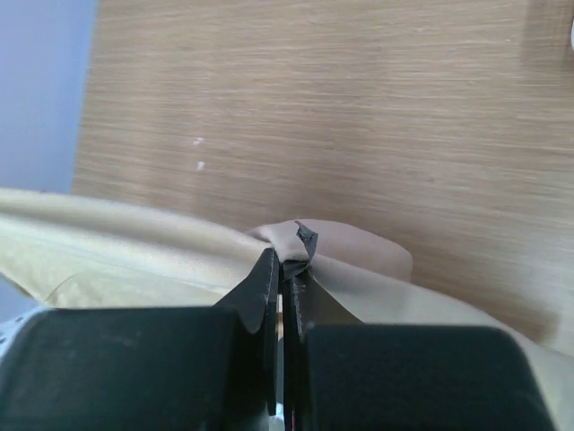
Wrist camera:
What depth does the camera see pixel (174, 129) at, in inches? around 24.6 in
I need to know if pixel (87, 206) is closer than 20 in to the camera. yes
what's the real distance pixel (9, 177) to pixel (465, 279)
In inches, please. around 33.0 in
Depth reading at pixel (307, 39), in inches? around 20.3 in
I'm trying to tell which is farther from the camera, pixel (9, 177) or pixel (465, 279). pixel (9, 177)
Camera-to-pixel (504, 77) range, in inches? around 16.0 in
